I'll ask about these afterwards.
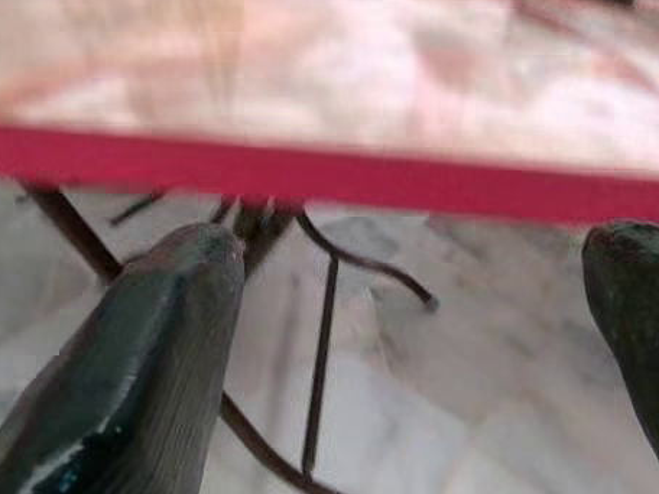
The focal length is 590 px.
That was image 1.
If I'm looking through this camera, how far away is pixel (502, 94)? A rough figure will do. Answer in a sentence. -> I'd estimate 20 cm.
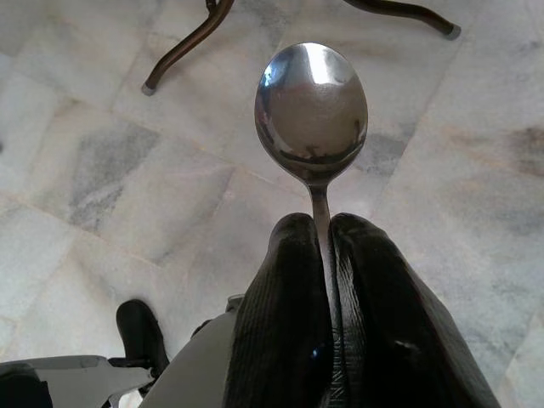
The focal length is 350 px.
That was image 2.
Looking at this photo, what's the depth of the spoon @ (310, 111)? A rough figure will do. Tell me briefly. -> Around 11 cm.
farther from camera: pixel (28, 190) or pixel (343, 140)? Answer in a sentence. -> I think pixel (28, 190).
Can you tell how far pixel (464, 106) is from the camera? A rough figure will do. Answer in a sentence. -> I'd say 67 cm.
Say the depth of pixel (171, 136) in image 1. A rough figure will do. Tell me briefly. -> Somewhere near 16 cm.
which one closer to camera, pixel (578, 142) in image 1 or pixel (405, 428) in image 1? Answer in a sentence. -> The nearer one is pixel (578, 142) in image 1.
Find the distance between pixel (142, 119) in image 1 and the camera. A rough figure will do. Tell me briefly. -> About 17 cm from the camera.
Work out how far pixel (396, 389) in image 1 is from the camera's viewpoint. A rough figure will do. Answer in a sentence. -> It's 97 cm away.
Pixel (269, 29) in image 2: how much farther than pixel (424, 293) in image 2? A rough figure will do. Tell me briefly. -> Around 67 cm deeper.
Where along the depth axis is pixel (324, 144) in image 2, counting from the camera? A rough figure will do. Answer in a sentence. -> The camera is 11 cm from pixel (324, 144) in image 2.
